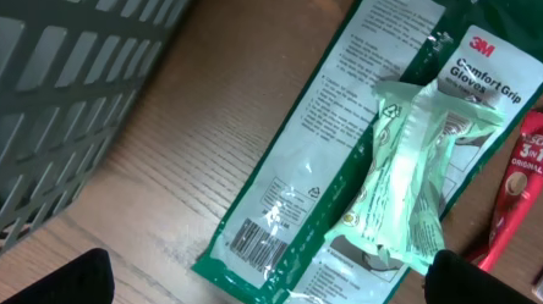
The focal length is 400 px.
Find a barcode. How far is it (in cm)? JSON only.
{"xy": [256, 246], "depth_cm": 29.5}
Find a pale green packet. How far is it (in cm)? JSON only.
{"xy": [389, 224], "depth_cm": 24.4}
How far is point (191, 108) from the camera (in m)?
0.305
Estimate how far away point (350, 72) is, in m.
0.271
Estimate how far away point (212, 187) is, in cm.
31.0
